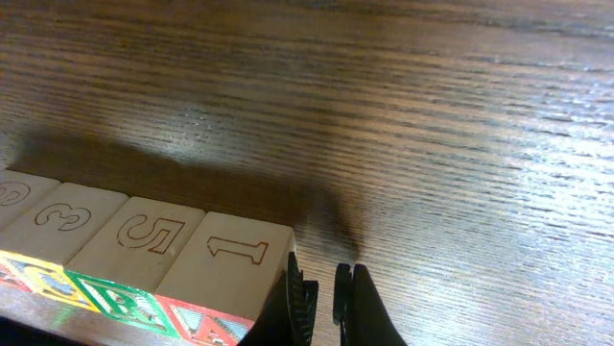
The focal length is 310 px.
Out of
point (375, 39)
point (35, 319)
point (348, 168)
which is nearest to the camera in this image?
point (375, 39)

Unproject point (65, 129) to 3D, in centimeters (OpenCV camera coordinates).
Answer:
(-7.5, -1.3, 9.7)

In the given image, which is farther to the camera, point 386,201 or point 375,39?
point 386,201

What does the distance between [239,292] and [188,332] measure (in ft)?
0.095

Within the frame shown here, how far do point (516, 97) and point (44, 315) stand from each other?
0.362 meters

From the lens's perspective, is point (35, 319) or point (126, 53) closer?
point (126, 53)

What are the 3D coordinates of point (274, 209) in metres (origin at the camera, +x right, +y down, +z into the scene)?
(-0.009, 0.011, 0.094)

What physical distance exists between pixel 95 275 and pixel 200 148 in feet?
0.150

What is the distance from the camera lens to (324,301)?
0.397 ft

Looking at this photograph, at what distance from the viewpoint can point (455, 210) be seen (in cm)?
7.7

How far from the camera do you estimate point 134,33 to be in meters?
0.069

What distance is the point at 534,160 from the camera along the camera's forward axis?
63 mm

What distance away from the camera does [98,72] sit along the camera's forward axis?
0.079 metres

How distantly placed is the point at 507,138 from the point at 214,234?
0.264 ft

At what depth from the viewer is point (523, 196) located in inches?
2.71

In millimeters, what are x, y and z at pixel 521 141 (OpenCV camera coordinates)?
(43, -6, 61)

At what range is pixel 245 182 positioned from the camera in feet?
0.296

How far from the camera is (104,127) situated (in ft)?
0.301

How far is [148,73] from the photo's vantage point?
0.075 metres

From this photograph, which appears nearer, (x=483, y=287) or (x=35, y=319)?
(x=483, y=287)

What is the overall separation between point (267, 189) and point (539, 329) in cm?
9.6

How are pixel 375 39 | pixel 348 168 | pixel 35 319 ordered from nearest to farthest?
pixel 375 39 → pixel 348 168 → pixel 35 319

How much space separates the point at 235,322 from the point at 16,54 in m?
0.092
